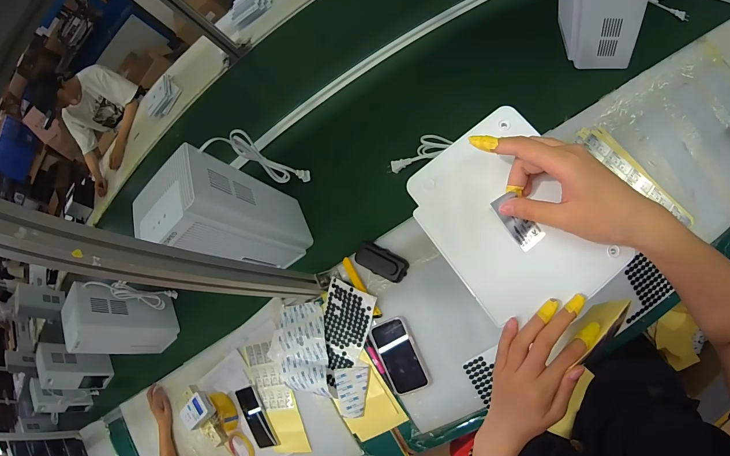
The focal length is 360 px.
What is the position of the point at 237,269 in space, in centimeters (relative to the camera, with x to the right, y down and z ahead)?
(-25.6, 8.2, 67.8)

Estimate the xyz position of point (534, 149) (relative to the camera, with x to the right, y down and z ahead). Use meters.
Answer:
(0.127, -0.060, 0.243)

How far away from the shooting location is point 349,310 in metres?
0.717

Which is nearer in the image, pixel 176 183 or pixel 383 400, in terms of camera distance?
pixel 176 183

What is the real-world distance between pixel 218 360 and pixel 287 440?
281 mm

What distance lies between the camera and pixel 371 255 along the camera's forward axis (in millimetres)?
696

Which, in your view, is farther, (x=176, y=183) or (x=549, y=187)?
(x=176, y=183)

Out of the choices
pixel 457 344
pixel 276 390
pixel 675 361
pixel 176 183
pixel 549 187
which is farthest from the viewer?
pixel 675 361

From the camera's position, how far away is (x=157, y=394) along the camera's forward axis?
2.970 ft

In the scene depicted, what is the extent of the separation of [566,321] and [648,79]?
0.657 m

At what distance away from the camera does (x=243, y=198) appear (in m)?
0.640

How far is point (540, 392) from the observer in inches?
9.86

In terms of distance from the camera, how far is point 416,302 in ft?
2.182

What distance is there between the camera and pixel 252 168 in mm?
866

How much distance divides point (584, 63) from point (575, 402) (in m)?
0.667

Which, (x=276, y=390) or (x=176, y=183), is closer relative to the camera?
(x=176, y=183)

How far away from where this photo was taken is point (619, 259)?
0.824 feet

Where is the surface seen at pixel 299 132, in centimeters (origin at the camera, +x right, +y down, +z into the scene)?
(-17.1, -23.9, 87.2)

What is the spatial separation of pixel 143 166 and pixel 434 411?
1.304 metres

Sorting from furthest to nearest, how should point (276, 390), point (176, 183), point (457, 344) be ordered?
point (276, 390) > point (457, 344) > point (176, 183)

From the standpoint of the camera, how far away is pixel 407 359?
25.22 inches

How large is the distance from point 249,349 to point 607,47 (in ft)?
3.425

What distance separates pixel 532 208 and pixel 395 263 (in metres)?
0.431
